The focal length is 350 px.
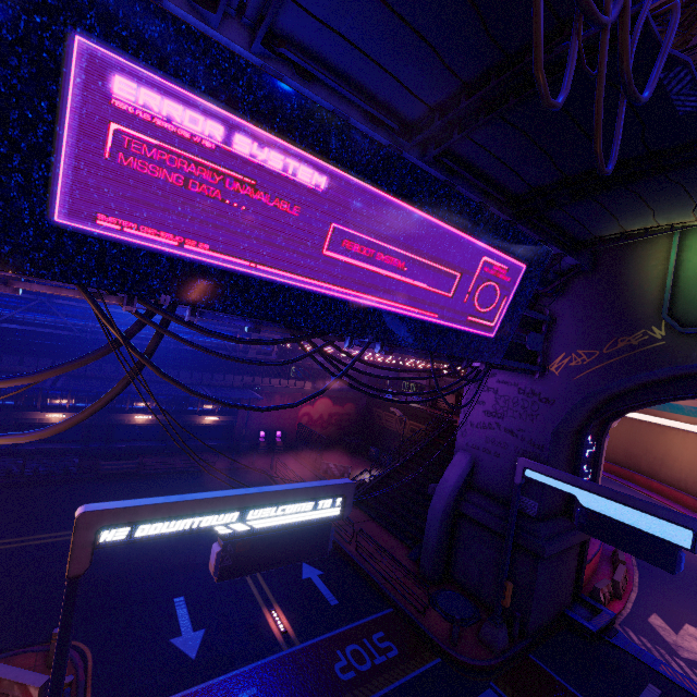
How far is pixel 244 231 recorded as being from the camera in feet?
22.4

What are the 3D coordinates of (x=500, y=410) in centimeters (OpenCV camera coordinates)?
(727, 295, 1669)

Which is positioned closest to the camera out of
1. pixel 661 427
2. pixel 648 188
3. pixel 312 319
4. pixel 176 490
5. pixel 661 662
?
pixel 312 319

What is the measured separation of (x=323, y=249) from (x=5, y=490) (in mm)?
23633

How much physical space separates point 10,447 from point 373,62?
2987 centimetres

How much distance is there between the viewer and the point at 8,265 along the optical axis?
5328mm

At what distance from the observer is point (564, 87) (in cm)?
348

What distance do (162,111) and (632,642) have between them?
2440 cm

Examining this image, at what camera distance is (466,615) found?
1464 cm

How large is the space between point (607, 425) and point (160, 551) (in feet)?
72.4

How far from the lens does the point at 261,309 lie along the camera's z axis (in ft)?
25.0

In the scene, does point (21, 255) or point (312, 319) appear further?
point (312, 319)

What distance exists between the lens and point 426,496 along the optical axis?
2266cm

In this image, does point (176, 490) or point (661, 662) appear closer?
point (661, 662)

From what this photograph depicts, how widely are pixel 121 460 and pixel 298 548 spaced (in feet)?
69.4

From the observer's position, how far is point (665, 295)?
1167cm

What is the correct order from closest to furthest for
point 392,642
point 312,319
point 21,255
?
point 21,255 < point 312,319 < point 392,642

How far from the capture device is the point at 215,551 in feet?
21.7

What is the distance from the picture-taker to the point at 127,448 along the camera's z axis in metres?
26.2

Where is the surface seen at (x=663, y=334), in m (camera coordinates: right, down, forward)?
(11.03, -0.48, 12.19)

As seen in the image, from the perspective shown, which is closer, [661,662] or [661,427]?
[661,662]

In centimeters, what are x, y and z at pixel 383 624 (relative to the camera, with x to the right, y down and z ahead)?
(141, 1097, 1384)

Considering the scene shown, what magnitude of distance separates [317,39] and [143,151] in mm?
3557
